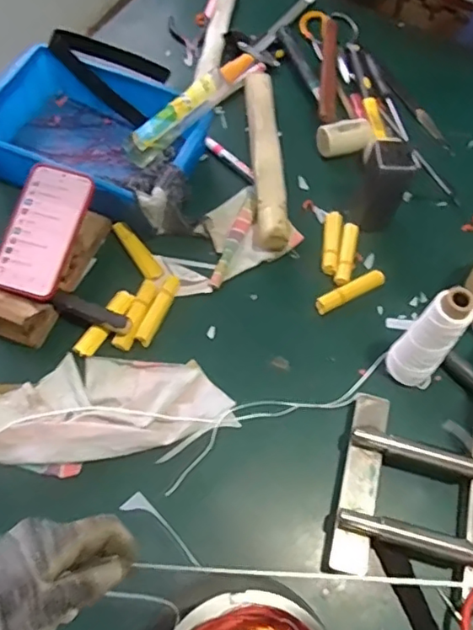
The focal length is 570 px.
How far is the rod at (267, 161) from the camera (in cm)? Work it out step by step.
Edge pixels: (262, 72), (272, 252)
Real size: about 26.5 cm
Size in pixels = sqrt((272 - 262)^2 + (252 - 72)^2) = 180 px
Depth = focal length * real size / size in pixels = 570 * 26.5 / 180 = 83.9 cm
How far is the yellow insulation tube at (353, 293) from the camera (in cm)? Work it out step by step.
Edge pixels: (315, 309), (383, 274)
Real size: about 10.2 cm
Size in pixels = sqrt((383 - 315)^2 + (309 - 274)^2) = 76 px
Depth = focal length * real size / size in pixels = 570 * 10.2 / 76 = 76.5 cm
